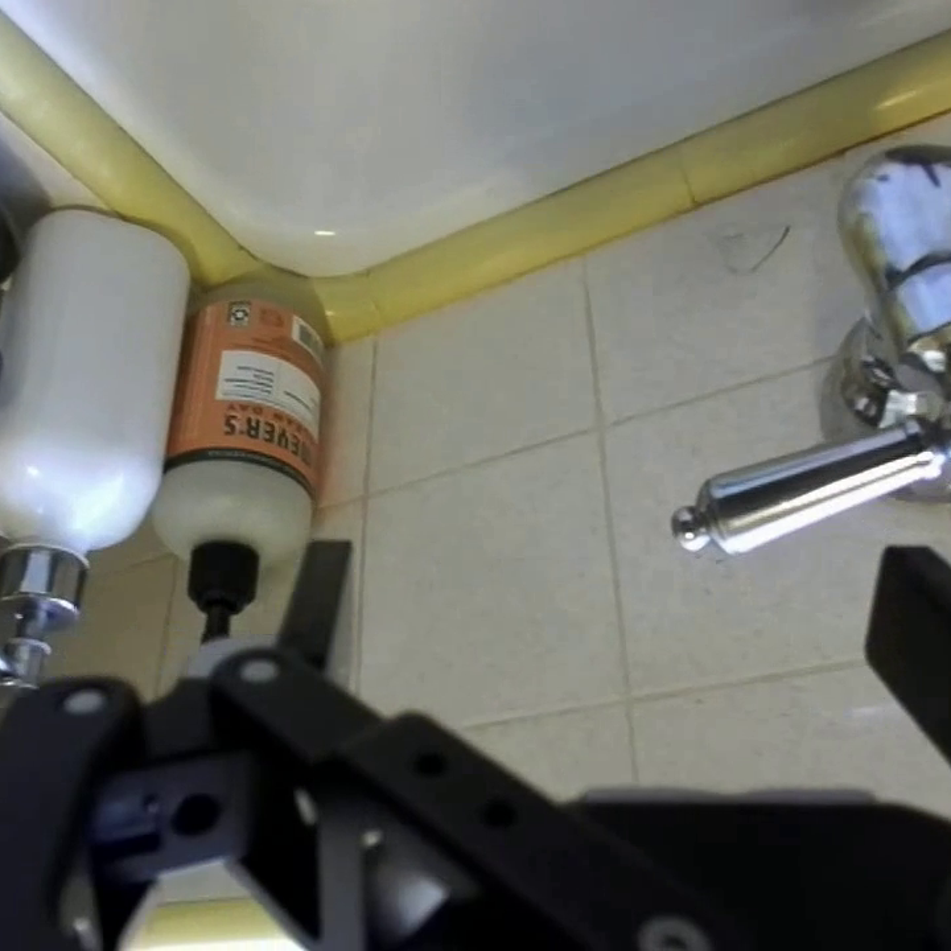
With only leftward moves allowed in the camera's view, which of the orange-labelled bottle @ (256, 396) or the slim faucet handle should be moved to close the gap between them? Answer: The slim faucet handle.
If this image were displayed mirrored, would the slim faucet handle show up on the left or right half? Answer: Left.
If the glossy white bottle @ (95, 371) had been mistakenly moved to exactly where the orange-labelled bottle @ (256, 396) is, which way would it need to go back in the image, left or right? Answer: Left.
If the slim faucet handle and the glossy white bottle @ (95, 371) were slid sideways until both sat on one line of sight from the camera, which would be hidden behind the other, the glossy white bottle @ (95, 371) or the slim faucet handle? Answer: The glossy white bottle.
